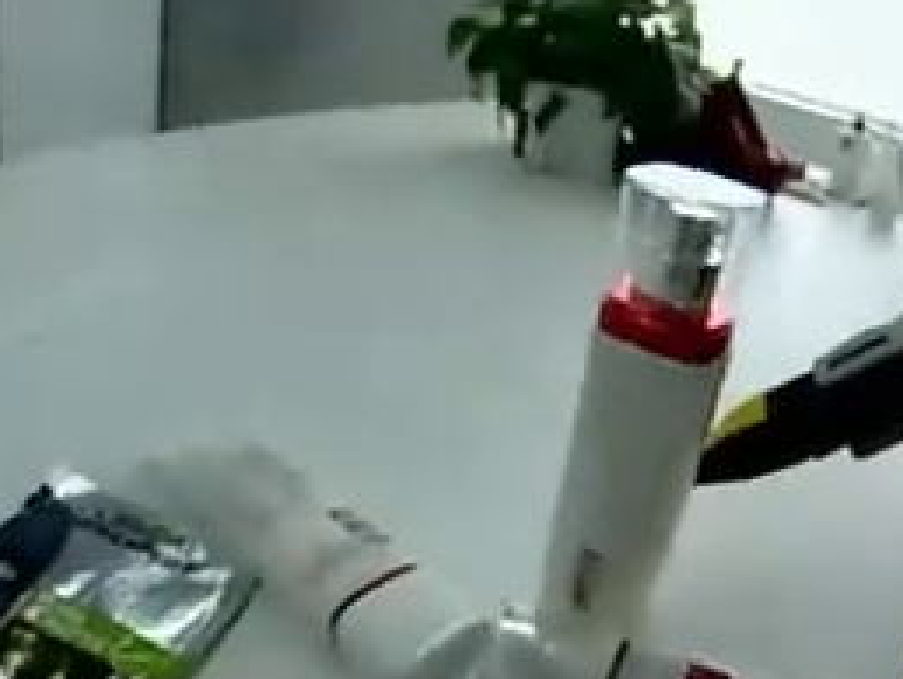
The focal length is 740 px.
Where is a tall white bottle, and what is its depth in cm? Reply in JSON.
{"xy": [656, 369], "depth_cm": 20.7}
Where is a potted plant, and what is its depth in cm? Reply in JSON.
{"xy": [586, 68], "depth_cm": 86.6}
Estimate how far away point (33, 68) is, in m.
2.048
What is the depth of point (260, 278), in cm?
52.9
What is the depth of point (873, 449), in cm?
26.2
